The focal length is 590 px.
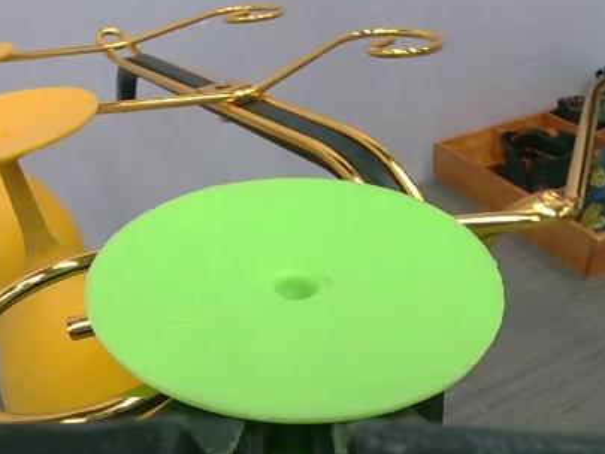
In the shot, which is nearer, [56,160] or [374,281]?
[374,281]

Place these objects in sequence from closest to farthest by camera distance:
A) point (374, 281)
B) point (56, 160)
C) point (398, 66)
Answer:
point (374, 281), point (56, 160), point (398, 66)

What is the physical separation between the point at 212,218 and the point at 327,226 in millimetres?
24

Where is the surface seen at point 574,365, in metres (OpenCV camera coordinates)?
(0.222, 0.113, 0.471)

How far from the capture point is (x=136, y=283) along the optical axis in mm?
103

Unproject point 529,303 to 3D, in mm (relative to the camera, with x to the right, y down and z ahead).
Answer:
(211, 72, 539)

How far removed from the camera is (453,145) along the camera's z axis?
748 mm

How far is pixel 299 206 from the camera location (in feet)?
0.411

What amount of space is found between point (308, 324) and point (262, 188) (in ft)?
0.146

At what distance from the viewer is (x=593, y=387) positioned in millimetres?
450

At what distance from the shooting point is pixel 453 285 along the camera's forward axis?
10.1cm

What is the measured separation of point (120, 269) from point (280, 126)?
0.126 metres

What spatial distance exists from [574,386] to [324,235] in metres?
0.415

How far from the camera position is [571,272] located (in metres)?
0.573

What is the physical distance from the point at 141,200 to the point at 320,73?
240 mm

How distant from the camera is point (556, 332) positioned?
0.504 m

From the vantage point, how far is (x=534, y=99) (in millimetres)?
807

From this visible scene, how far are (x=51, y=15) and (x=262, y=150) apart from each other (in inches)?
9.77

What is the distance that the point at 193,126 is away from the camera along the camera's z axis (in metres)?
0.617

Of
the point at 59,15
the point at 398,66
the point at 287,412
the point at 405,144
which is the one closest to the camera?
the point at 287,412

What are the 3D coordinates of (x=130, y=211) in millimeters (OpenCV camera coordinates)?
(-185, -16, 628)

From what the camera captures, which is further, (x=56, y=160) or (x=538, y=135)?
(x=538, y=135)

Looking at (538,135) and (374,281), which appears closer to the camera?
(374,281)
